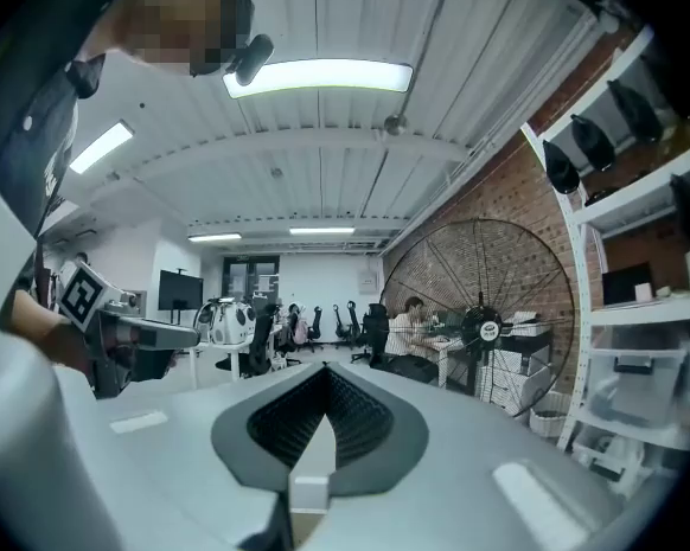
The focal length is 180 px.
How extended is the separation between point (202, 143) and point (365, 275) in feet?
13.156

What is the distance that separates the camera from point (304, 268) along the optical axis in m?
4.357

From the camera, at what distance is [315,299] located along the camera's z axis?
14.108 feet

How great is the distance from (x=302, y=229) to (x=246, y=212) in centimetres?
115.2

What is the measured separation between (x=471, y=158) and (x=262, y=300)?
12.058 feet

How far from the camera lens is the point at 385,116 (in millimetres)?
1363

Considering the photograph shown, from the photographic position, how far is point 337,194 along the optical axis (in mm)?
2681

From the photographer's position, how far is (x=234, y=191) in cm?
228.2

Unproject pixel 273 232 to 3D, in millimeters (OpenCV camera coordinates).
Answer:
(-1605, -965, 3771)

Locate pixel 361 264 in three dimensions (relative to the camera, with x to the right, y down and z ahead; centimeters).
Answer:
(40.3, -26.9, 448.3)

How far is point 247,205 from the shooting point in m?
2.727

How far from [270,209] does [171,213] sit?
6.718 ft

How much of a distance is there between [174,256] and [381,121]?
4.189 m

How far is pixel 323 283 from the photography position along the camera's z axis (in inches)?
171.22

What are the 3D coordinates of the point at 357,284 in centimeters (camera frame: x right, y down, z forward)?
(31.0, 23.5, 442.7)

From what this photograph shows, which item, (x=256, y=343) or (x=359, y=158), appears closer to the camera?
(x=256, y=343)

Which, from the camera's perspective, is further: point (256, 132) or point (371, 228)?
point (371, 228)

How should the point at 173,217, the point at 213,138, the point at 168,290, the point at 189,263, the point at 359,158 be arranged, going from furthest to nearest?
the point at 189,263
the point at 173,217
the point at 168,290
the point at 359,158
the point at 213,138

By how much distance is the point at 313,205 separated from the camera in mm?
2954

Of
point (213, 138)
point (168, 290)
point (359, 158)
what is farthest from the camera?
point (168, 290)

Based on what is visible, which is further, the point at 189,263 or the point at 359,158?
the point at 189,263

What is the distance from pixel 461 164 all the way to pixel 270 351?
3.464 meters

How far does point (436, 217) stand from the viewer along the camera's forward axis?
2.470 m
